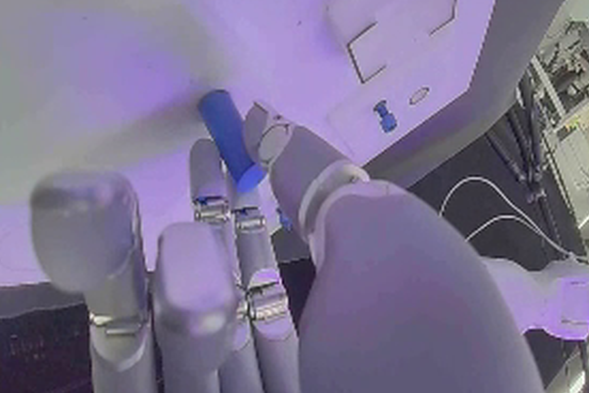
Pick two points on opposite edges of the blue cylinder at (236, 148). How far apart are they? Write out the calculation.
Physical span ≈ 4.3 cm
Edges: (209, 93), (255, 187)
Span in pixels = √((255 - 209)² + (187 - 93)²) = 105 px
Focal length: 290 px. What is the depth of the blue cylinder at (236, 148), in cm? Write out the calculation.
Depth = focal length · physical span / span in pixels = 290 · 4.3 / 105 = 11.9 cm
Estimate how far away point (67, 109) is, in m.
0.089
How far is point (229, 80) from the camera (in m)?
0.134
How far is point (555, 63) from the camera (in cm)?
253.8
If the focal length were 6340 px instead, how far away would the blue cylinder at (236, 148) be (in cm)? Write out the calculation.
Depth = focal length · physical span / span in pixels = 6340 · 4.3 / 105 = 259.6 cm
